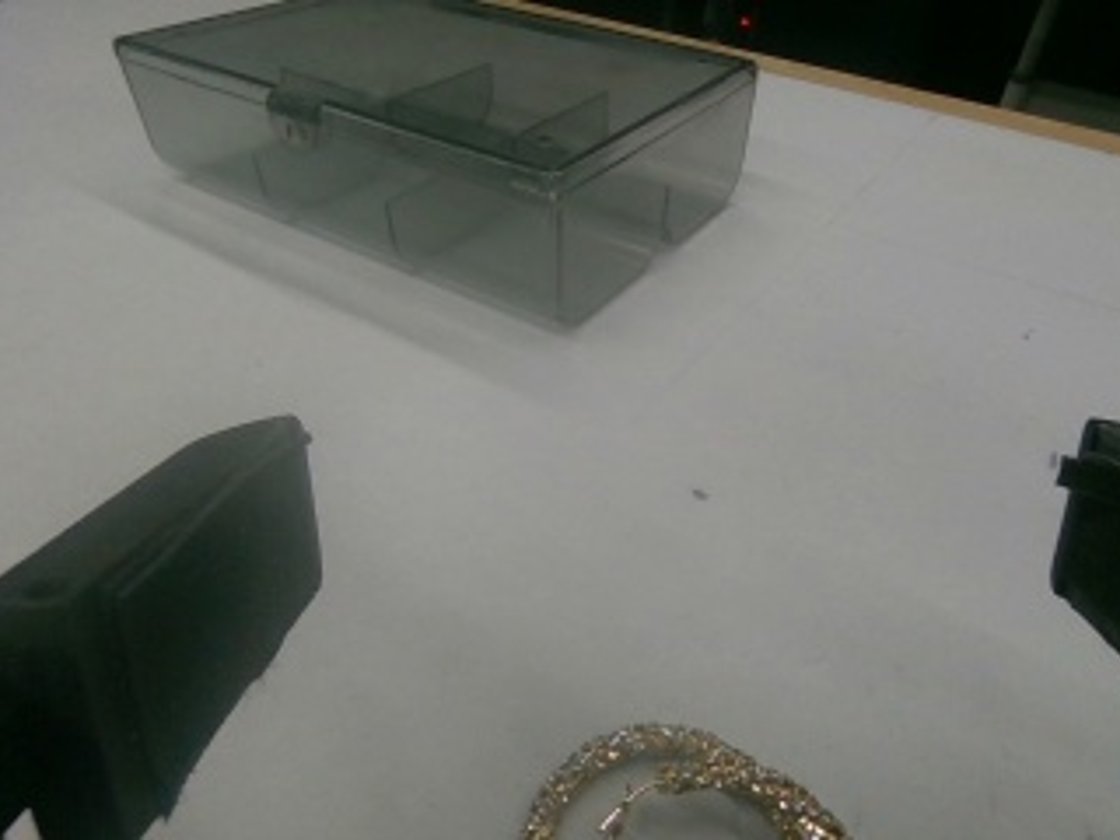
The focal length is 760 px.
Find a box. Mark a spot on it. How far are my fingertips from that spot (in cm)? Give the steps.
Where the fingertips would meet: pixel (681, 463), depth ≈ 11.2 cm
Box: pixel (505, 148), depth ≈ 19.5 cm
Forward = object depth - fingertip depth = 19.5 - 11.2 = 8.3 cm
Right of the fingertips ≈ -3.9 cm
Down from the fingertips ≈ -7.6 cm
Straight-line distance = sqrt(forward^2 + right^2 + down^2) = sqrt(8.3^2 + (-3.9)^2 + (-7.6)^2) = 11.9 cm
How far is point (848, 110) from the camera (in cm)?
38.4
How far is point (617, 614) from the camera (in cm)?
14.9
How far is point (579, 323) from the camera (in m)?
0.225
